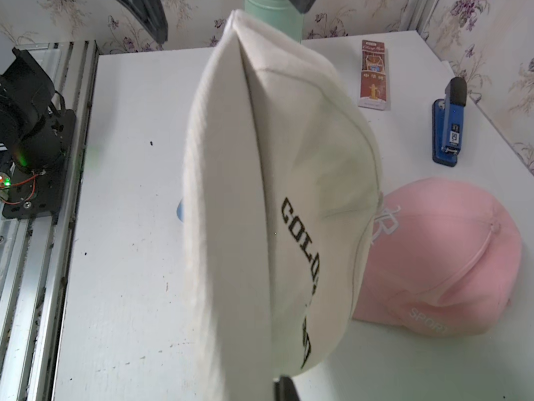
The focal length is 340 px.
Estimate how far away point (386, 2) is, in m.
0.773
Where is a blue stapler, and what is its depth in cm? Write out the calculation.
Position in the image: (447, 107)
Endpoints: (443, 164), (451, 80)
Size in pixels = √((451 − 443)² + (164 − 80)²) = 84 px
True size ≈ 14.7 cm
Depth = focal length × true size ÷ size in pixels = 340 × 14.7 ÷ 84 = 59.5 cm
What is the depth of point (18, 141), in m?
0.445
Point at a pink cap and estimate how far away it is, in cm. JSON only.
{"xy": [447, 240], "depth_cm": 34.9}
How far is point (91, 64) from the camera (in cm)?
66.5
